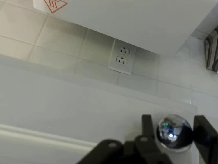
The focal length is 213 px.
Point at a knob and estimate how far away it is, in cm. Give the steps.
Pixel: (174, 133)
Endpoints: (174, 115), (174, 150)
Size in pixels = 150 − 115 = 35 px
True size ≈ 2.9 cm
Depth = focal length × true size ÷ size in pixels = 213 × 2.9 ÷ 35 = 17.6 cm
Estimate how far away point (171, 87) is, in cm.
62.9
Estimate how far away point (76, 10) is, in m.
0.471
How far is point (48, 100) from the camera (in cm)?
16.9
